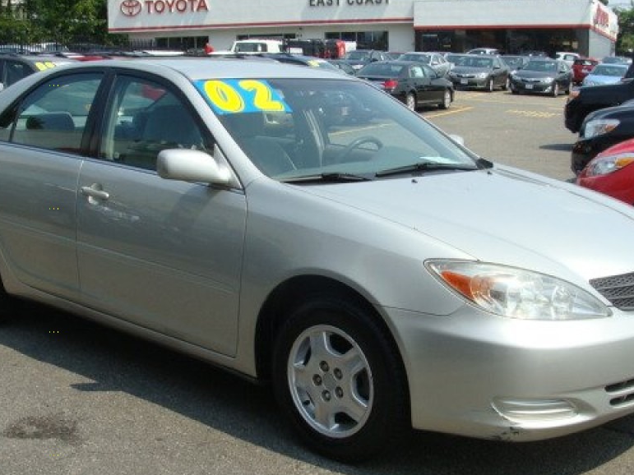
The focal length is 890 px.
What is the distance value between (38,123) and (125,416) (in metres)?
1.96

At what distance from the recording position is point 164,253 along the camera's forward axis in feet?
13.9

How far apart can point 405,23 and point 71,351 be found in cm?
4971

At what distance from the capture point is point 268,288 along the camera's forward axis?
3820 mm

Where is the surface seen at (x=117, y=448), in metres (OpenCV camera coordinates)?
(-0.87, 0.92, 3.86)

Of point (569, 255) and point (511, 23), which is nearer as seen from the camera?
point (569, 255)

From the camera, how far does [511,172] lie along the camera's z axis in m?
4.86

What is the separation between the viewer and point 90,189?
182 inches

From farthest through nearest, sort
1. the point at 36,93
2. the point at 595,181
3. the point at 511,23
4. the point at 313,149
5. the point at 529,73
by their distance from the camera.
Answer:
the point at 511,23, the point at 529,73, the point at 595,181, the point at 36,93, the point at 313,149

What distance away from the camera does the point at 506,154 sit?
15814mm

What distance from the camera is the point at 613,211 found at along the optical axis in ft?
14.1

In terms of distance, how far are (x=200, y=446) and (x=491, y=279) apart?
1.49m

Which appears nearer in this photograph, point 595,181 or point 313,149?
point 313,149

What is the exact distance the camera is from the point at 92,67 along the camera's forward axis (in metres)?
4.97

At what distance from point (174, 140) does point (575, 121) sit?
41.7 feet

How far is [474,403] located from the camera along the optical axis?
333cm

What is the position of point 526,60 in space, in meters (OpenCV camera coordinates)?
(8.80, -7.44, 37.35)

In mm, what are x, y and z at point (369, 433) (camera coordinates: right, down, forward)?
(211, 786, 3561)

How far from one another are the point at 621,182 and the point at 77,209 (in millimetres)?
4240

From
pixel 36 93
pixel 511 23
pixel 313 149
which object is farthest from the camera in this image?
pixel 511 23

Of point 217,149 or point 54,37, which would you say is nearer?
point 217,149

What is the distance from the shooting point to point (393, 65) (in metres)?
25.3

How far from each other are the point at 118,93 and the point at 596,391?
9.37 feet
